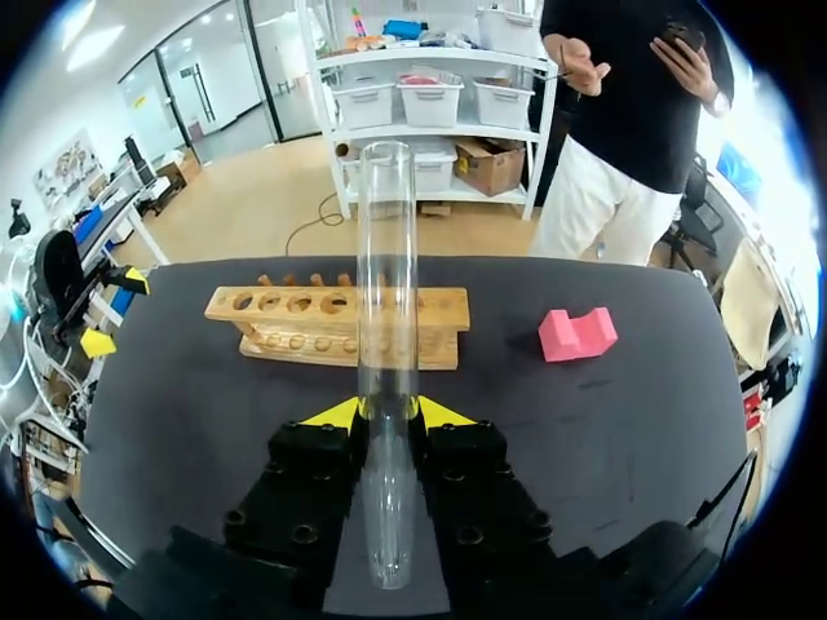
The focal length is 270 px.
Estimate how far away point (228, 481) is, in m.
0.194
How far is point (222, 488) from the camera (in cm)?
18.8
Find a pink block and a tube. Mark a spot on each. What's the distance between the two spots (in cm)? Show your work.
Pink block: at (587, 336), depth ≈ 24.0 cm
Tube: at (389, 297), depth ≈ 9.8 cm
Offset across the image ≈ 21.1 cm
Depth offset = 24.0 - 9.8 = 14.2 cm
Total distance = √(offset across the image² + depth offset²) = √(21.1² + 14.2²) = 25.4 cm
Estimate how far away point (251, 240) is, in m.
1.669
